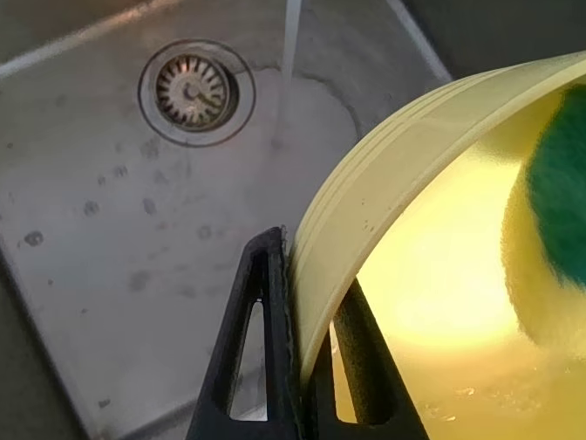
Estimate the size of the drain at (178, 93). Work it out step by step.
Real span ≈ 11.6 cm
Edge pixels: (138, 93), (254, 93)
Span in the image = 254 − 138 = 116 px
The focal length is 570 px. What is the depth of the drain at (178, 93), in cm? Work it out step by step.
Distance = focal length × real span / span in the image = 570 × 11.6 / 116 = 57.0 cm
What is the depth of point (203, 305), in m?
0.521
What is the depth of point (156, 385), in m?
0.506
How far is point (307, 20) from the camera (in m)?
0.583
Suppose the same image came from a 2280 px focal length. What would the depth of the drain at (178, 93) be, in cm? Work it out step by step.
Distance = focal length × real span / span in the image = 2280 × 11.6 / 116 = 228.0 cm
